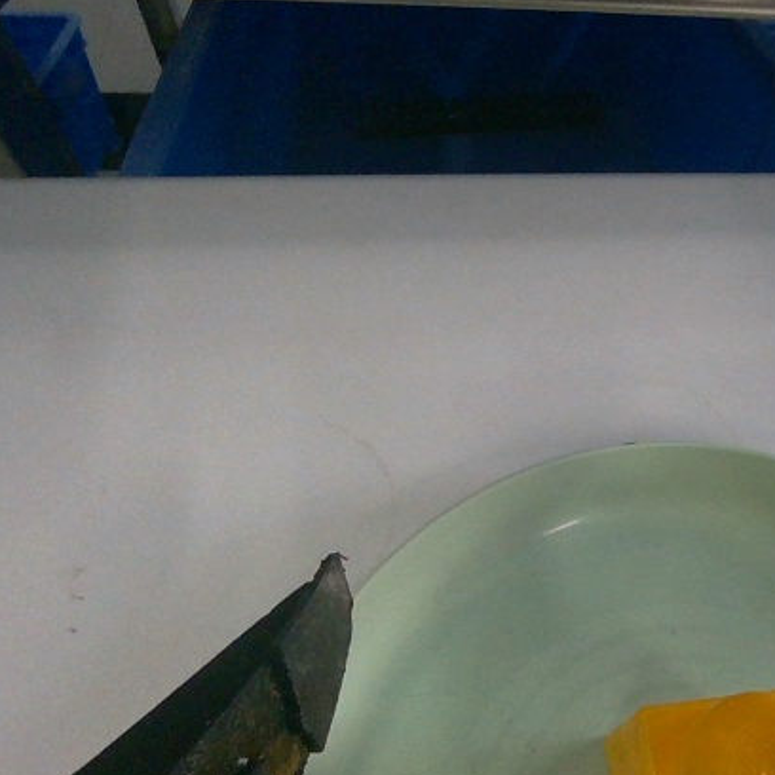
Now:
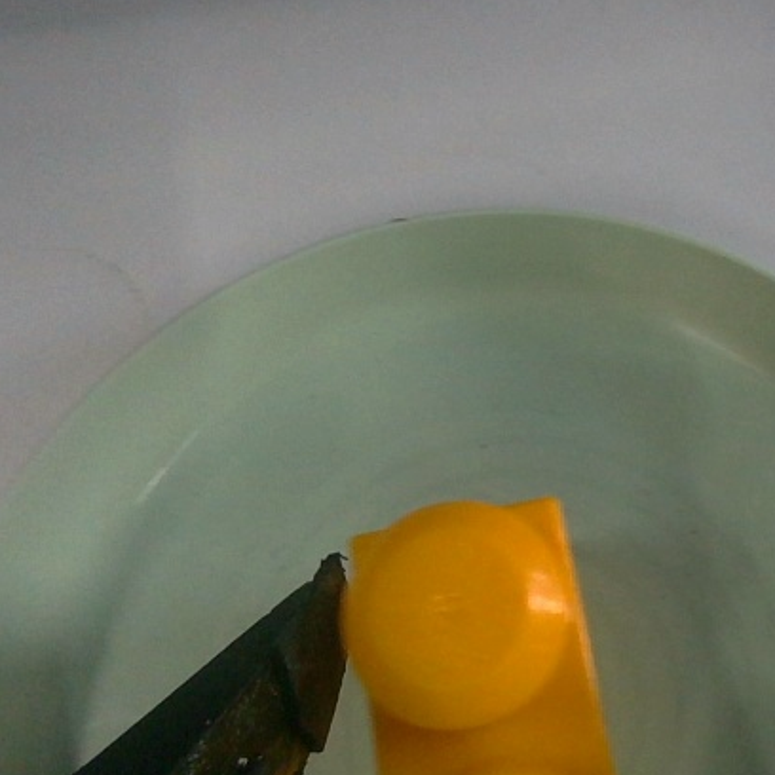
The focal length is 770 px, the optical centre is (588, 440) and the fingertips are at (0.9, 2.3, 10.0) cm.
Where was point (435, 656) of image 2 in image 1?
out of view
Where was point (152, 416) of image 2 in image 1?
[411, 588]
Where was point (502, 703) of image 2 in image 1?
out of view
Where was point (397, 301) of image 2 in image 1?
[607, 509]
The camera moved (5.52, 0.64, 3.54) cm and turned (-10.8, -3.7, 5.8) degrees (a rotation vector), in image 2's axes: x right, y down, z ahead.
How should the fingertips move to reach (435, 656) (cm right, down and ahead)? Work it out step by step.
Match in image 1: out of view, so can't triangulate
Depth by eye ≈ 8.4 cm
Right of the camera = (x − centre x) × depth ÷ focal length = (435 − 588) × 8.4 ÷ 770 = -1.7 cm
Down from the camera = (y − centre y) × depth ÷ focal length = (656 − 440) × 8.4 ÷ 770 = 2.4 cm
Offset = (right, down, depth) − fingertips = (-1.7, 2.4, 8.4) − (0.9, 2.3, 10.0) = (-2.6, 0.1, -1.6) cm
Between the fingers? maybe
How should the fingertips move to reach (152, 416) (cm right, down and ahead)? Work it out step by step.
Match in image 1: (411, 588)
Lens distortion: small
Corrected for the turn = (411, 588) rotated by (10.8, 3.7, -5.8) degrees = (474, 454)
Parallax in x = 474 − 152 = 322 px
Pixels from centre = 474 − 588 = -114 px
Depth = (focal length × move right − pixels from centre × move ahead) ÷ parallax = (770 × 5.52 − (-114) × 3.54) ÷ 322 = (4250.4 − (-403.56)) ÷ 322 = 4653.96 ÷ 322 = 14.5 cm
Right of the camera = (x − centre x) × depth ÷ focal length = (152 − 588) × 14.5 ÷ 770 = -8.2 cm
Down from the camera = (y − centre y) × depth ÷ focal length = (416 − 440) × 14.5 ÷ 770 = -0.5 cm
Offset = (right, down, depth) − fingertips = (-8.2, -0.5, 14.5) − (0.9, 2.3, 10.0) = (-9.1, -2.8, 4.5) cm
Between the fingers? no
